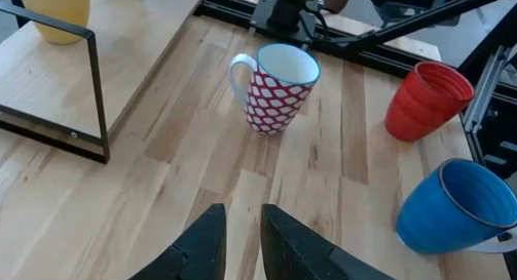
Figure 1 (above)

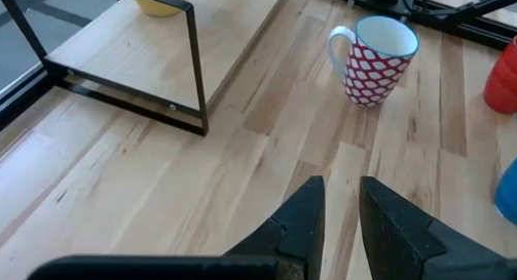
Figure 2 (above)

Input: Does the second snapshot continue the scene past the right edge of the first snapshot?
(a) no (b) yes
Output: a
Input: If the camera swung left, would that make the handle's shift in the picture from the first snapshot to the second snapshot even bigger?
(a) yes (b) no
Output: a
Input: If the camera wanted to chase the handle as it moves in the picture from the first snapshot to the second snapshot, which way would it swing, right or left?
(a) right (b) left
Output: a
